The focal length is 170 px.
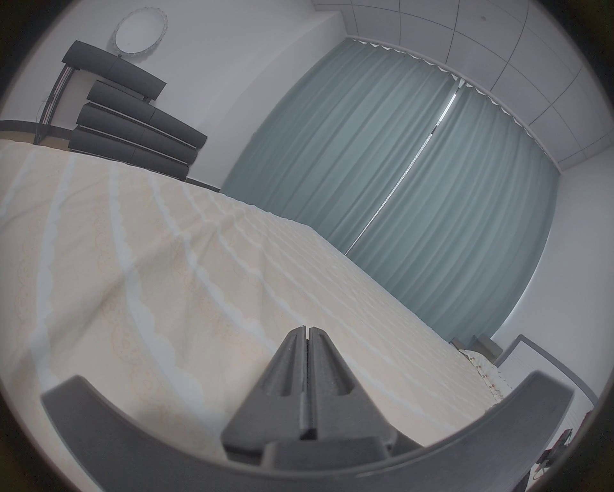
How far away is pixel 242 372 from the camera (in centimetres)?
9.9

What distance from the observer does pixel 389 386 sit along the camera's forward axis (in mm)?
173

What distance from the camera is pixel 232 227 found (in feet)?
1.02

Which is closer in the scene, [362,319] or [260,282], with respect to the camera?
[260,282]

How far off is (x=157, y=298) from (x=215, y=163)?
200.0 cm

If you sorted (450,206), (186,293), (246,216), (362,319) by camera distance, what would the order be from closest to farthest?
(186,293), (362,319), (246,216), (450,206)

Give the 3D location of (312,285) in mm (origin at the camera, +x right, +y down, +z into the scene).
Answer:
(11, 79, 327)

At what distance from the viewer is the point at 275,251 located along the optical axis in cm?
35.7

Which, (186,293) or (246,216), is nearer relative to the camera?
(186,293)

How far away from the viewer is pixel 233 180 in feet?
5.92

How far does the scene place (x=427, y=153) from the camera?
1.12m

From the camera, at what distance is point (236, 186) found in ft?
5.89

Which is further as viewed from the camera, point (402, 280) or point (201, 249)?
point (402, 280)

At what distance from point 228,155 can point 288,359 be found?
2118 millimetres

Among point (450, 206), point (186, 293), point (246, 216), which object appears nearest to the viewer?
point (186, 293)

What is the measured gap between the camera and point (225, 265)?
198 mm

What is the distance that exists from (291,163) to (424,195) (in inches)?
49.41

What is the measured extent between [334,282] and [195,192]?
40.8 cm

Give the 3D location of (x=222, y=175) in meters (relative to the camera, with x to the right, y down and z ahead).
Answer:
(-1.010, -0.841, 1.761)

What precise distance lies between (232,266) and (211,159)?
1.89 metres

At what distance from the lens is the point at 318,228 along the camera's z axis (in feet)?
4.79

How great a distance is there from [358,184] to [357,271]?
86.6cm

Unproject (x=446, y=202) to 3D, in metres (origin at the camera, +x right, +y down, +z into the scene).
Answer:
(1.172, -0.363, 1.101)
